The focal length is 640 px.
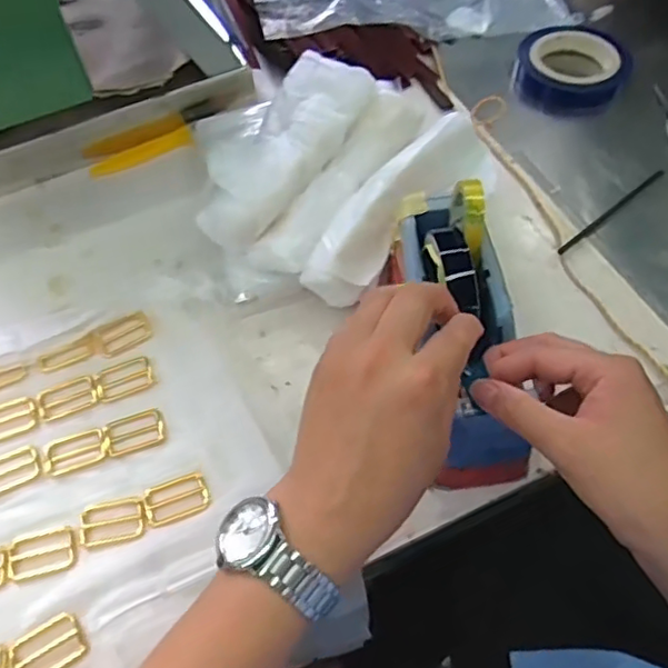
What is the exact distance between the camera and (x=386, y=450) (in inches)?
12.50

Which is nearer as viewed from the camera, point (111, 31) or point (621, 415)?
point (621, 415)

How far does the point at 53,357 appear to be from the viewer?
53.1 centimetres

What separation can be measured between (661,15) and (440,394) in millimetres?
682

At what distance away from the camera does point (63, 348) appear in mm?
532

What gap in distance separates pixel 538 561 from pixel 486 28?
0.581m

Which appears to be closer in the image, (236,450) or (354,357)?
(354,357)

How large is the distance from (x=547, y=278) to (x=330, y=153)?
0.708ft

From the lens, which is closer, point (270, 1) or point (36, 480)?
point (36, 480)

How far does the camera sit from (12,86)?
1.400 ft

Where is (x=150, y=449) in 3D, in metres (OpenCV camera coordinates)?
(-0.137, 0.087, 0.480)

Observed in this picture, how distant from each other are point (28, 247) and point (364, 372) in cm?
43.9

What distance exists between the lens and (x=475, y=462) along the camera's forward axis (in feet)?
1.402

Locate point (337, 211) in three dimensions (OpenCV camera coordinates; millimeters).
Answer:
(3, -101, 528)

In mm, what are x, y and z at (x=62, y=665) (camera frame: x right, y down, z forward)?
(-171, 208, 403)

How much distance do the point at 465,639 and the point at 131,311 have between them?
38.3 cm

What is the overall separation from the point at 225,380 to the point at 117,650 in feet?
0.631

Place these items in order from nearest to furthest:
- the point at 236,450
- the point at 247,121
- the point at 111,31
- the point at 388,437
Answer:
the point at 388,437
the point at 236,450
the point at 247,121
the point at 111,31

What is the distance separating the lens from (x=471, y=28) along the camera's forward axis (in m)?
0.741

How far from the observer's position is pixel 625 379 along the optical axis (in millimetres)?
348

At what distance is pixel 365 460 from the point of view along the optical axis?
31.9cm

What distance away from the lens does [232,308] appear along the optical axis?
0.535 metres

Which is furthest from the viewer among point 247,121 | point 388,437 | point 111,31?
point 111,31
